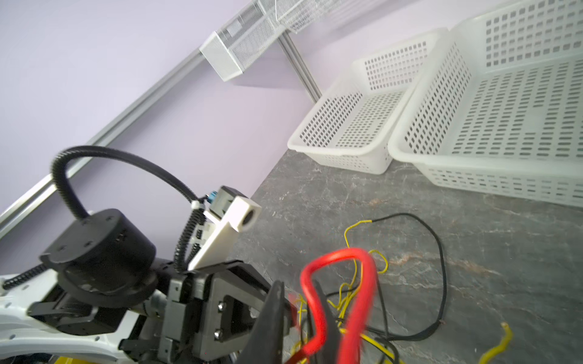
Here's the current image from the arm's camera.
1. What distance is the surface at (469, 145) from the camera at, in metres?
The surface at (469, 145) sits about 0.339 metres away.
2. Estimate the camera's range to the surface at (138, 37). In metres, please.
It's roughly 0.524 metres from the lens.
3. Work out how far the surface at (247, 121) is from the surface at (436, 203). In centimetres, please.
Roughly 59.6 centimetres in a straight line.
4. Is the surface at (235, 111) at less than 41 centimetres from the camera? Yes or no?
No
